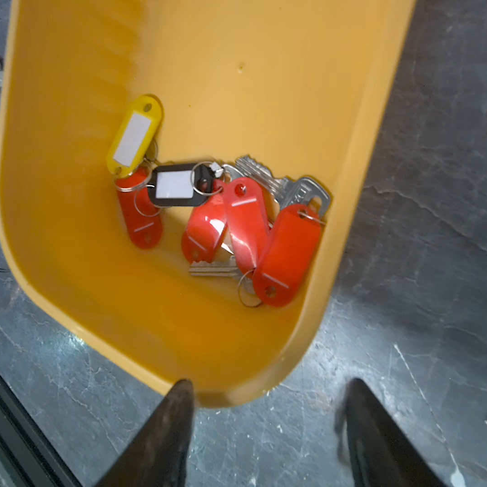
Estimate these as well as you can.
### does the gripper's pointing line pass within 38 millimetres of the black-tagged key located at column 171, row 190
no

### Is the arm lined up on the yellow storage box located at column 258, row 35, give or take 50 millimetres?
no

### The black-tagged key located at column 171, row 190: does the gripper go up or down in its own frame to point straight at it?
up

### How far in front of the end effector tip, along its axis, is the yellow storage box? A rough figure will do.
113 millimetres

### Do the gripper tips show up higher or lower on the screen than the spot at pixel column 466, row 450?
higher

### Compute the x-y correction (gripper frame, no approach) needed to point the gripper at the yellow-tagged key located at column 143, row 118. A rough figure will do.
left by 76 millimetres, up by 54 millimetres

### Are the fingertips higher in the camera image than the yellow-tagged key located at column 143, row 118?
no

